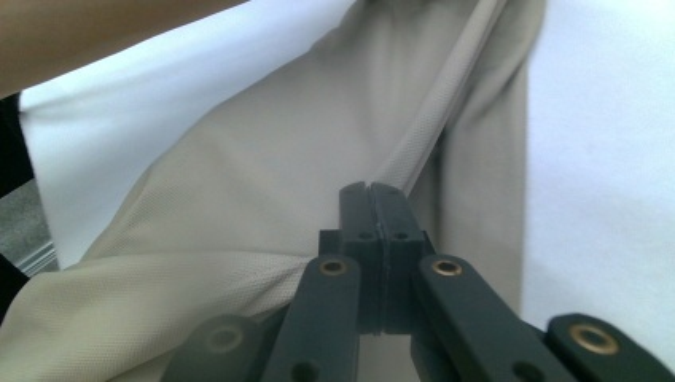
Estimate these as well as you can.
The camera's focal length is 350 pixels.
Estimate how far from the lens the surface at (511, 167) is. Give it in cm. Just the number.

17.5

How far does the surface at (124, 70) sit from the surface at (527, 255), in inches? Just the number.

14.1

